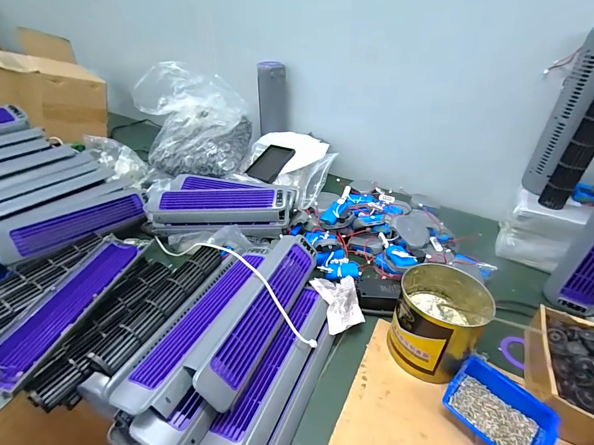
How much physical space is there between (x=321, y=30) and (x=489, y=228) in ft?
4.087

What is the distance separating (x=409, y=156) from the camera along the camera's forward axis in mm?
969

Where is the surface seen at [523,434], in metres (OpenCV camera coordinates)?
(0.280, 0.261, 0.387)

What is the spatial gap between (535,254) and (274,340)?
21.76 inches

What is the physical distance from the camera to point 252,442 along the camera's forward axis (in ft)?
1.154

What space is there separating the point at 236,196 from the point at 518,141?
713 mm

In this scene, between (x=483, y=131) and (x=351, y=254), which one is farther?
(x=483, y=131)

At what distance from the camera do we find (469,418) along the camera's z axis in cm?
40.5

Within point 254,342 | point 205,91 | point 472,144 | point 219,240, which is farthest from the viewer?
point 472,144

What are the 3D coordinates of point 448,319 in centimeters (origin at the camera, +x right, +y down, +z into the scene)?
(23.7, 15.3, 49.2)

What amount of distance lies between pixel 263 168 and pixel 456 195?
0.555 m

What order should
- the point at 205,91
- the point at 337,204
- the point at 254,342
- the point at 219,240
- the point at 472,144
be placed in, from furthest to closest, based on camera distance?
the point at 472,144, the point at 205,91, the point at 337,204, the point at 219,240, the point at 254,342

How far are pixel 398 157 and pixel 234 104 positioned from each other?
52.1cm

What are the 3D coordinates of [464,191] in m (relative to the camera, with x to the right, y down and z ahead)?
(0.475, -0.088, 0.892)

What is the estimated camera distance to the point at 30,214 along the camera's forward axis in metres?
0.565

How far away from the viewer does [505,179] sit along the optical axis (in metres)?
0.818

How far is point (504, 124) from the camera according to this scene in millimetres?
811

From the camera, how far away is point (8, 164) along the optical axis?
61.9 cm

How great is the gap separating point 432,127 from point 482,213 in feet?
0.938

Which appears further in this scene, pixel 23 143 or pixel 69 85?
pixel 69 85

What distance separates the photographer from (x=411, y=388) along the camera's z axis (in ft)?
1.463

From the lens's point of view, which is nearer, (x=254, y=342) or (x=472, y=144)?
(x=254, y=342)

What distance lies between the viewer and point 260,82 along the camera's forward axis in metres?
0.865
